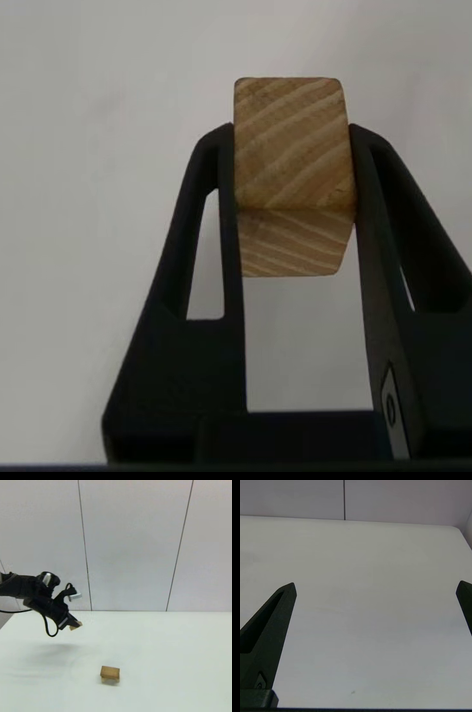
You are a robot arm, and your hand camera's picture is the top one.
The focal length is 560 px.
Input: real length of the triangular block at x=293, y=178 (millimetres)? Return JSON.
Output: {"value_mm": 47}
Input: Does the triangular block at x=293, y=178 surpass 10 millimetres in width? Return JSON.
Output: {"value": true}
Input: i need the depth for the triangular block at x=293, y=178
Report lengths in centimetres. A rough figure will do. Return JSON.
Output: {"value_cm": 12}
